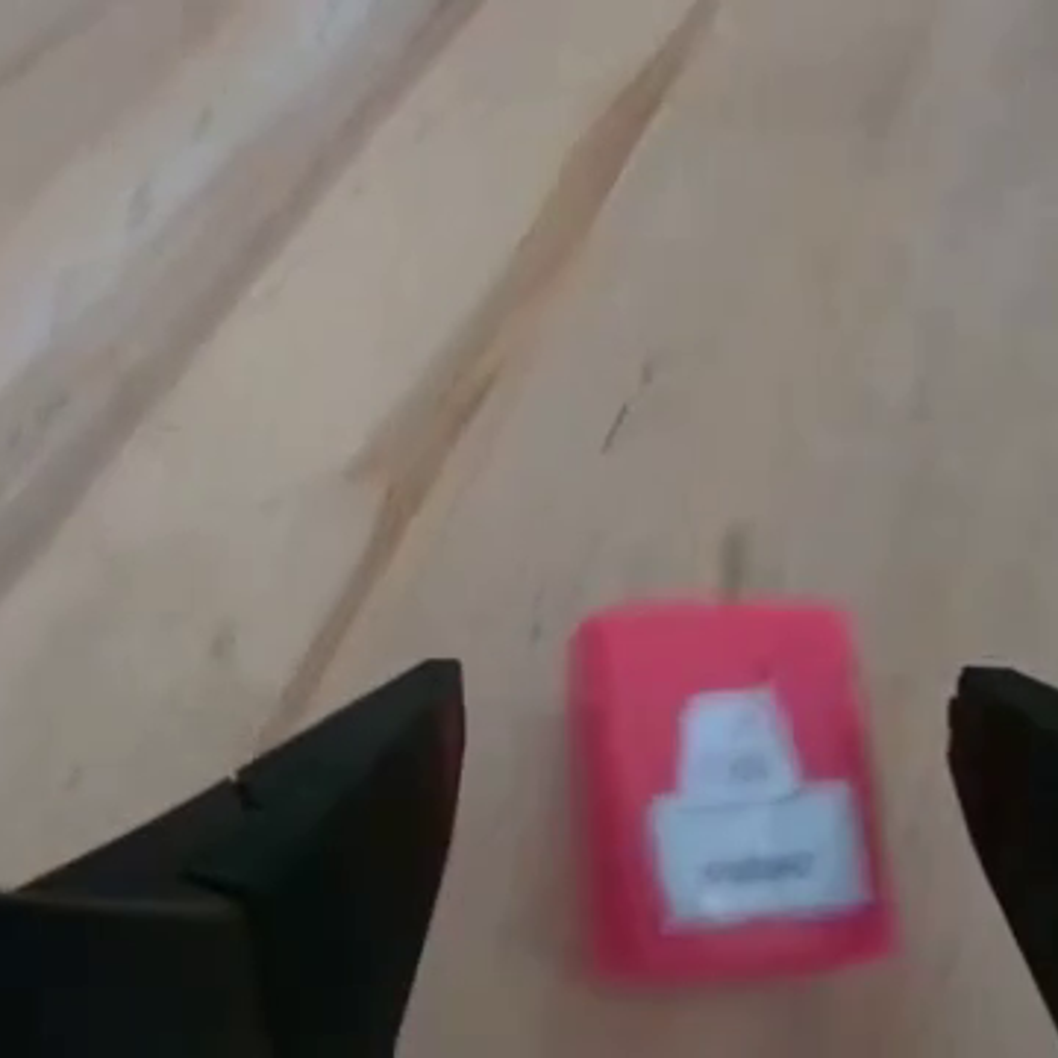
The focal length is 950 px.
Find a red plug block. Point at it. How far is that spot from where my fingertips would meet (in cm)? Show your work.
Where the fingertips would meet: at (701, 695), depth ≈ 10.9 cm
Red plug block: at (733, 877), depth ≈ 9.7 cm
Forward = object depth - fingertip depth = 9.7 - 10.9 = -1.2 cm
Right of the fingertips ≈ 0.2 cm
Down from the fingertips ≈ 1.7 cm
Distance = √(forward² + right² + down²) = √((-1.2)² + 0.2² + 1.7²) = 2.1 cm
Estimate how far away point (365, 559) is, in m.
0.146
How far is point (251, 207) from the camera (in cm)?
18.3
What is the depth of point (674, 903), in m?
0.095
